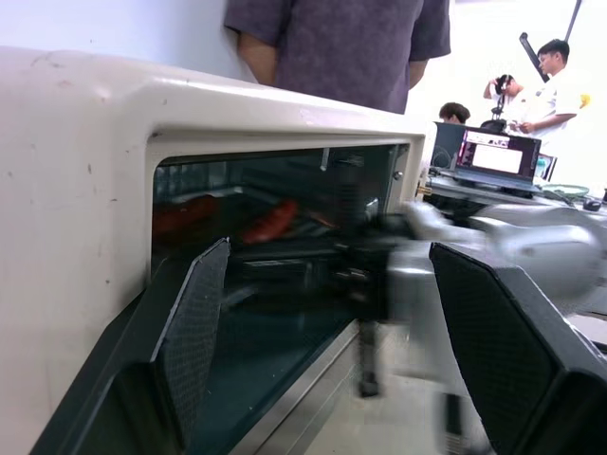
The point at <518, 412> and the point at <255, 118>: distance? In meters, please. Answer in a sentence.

The distance separating the point at <518, 412> and the point at <255, 118> is roughly 0.102 m.

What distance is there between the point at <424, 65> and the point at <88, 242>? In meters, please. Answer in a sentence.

The straight-line distance between the point at <424, 65> and the point at <88, 242> is 0.993 m.

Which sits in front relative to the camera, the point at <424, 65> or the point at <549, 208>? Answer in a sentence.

Weighing the point at <424, 65> against the point at <549, 208> for camera distance, the nearer is the point at <549, 208>.

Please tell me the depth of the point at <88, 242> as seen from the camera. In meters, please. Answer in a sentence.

Looking through the camera, the point at <88, 242> is about 0.083 m away.

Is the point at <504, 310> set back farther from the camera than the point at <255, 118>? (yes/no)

No.

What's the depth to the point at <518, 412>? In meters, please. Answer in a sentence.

The point at <518, 412> has a depth from the camera of 0.066 m.

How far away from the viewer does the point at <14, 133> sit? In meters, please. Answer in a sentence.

The camera is separated from the point at <14, 133> by 0.078 m.

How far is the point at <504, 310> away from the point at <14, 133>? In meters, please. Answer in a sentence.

The point at <504, 310> and the point at <14, 133> sit about 0.106 m from each other.

